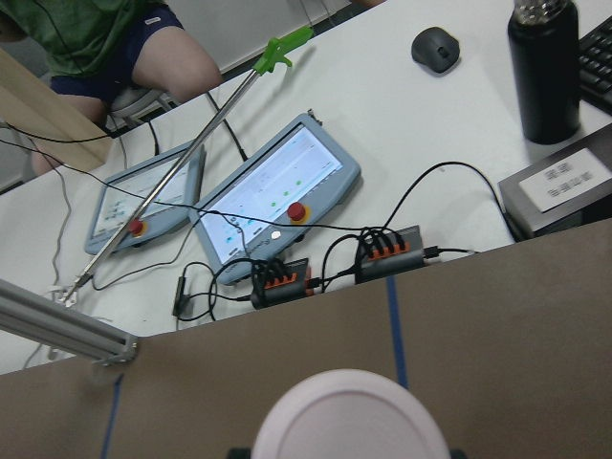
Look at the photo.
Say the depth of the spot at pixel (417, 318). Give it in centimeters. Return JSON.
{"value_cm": 45.9}
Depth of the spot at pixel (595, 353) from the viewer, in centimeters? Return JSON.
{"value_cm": 37.1}
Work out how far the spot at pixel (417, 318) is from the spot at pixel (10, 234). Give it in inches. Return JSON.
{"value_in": 49.0}
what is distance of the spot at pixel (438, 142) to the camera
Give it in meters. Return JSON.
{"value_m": 0.691}
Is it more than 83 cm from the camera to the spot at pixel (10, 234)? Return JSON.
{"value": true}
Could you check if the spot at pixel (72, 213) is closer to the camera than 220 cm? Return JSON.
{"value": true}
